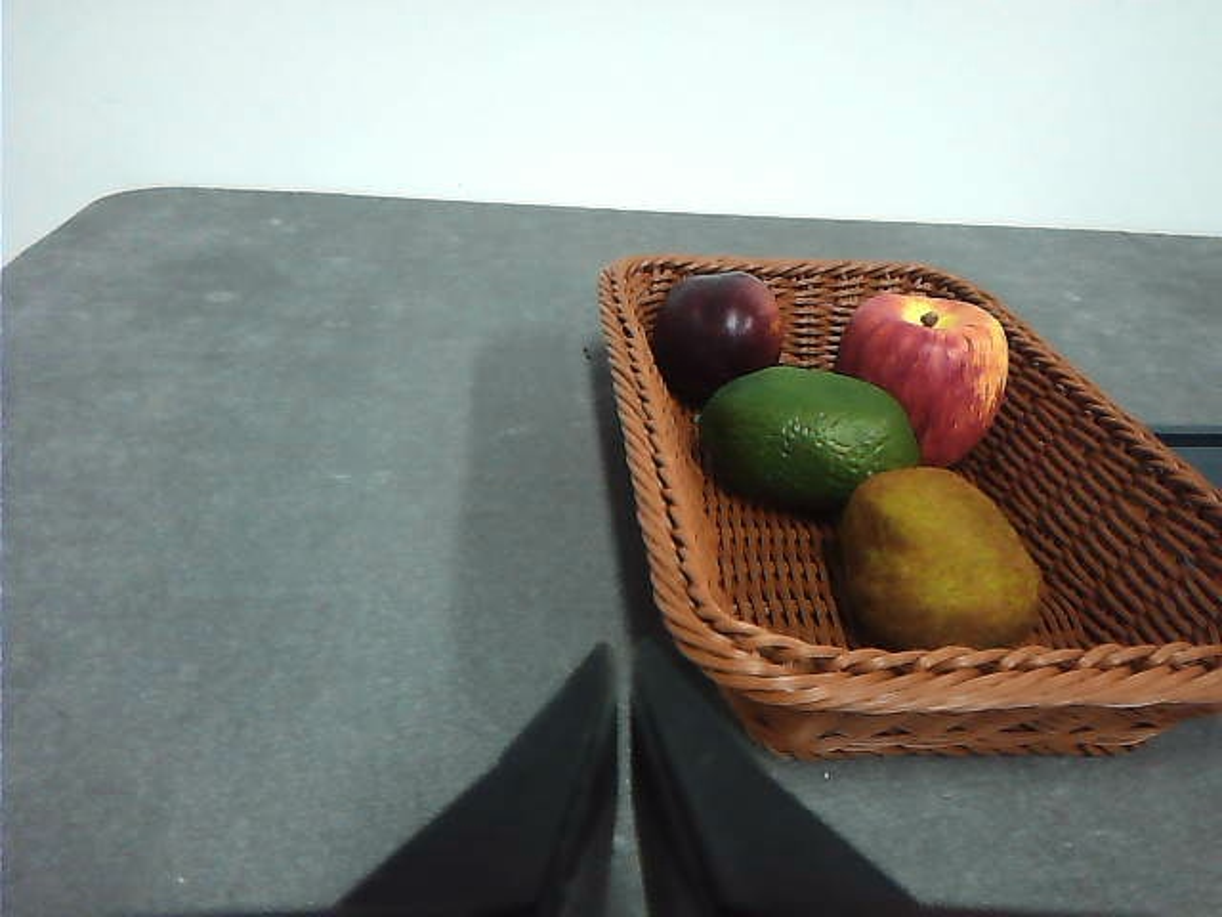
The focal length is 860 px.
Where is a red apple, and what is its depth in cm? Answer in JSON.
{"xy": [936, 352], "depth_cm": 34.8}
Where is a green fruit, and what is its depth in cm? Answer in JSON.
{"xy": [791, 438], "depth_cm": 32.6}
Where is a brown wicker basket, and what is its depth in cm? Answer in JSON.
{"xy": [1117, 520], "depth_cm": 30.9}
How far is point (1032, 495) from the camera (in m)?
0.35
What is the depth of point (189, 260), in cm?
55.5
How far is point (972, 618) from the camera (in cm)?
26.7
